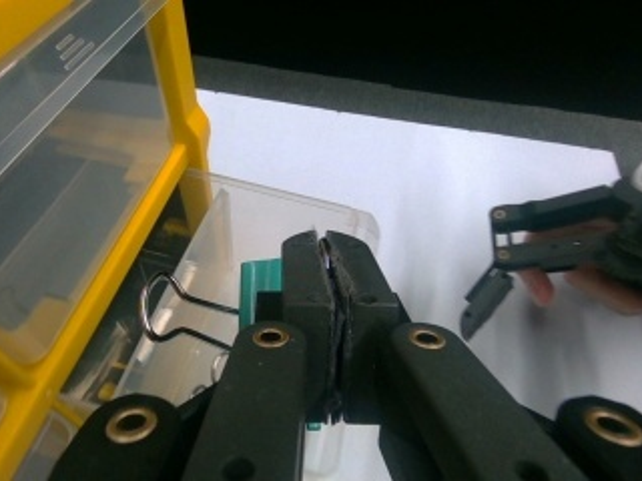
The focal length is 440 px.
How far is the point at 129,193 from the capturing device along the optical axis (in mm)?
165

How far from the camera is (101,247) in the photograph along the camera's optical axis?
15.1 centimetres

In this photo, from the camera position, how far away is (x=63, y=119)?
0.12 meters

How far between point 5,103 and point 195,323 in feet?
0.62

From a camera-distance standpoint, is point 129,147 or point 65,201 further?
point 129,147

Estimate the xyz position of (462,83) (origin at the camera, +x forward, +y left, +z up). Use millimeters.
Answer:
(1304, -408, 459)

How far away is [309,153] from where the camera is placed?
15.17 inches

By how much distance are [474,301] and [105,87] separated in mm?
194

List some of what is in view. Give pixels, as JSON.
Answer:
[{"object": "teal binder clip", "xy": [259, 281]}, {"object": "clear drawer", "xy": [299, 213]}]

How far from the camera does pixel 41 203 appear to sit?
117 mm

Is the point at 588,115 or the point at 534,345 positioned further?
the point at 588,115

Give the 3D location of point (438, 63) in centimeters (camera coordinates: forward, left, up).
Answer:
(126.8, -33.0, 50.5)

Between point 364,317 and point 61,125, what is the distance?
0.10 meters

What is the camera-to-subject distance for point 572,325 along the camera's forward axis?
304 mm

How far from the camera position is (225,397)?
5.8 centimetres

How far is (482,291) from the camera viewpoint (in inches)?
9.05

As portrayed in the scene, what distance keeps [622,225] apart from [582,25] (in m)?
1.19

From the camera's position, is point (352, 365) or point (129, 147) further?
point (129, 147)
